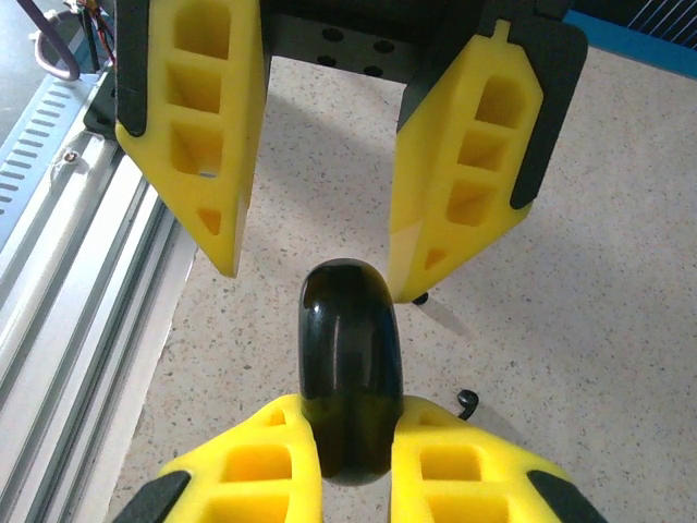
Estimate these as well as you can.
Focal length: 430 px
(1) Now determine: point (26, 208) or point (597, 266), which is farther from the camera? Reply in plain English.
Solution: Point (597, 266) is further.
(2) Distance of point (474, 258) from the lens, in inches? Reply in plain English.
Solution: Its depth is about 15.7 inches.
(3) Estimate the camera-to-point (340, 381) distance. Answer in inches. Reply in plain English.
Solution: 3.0 inches, roughly.
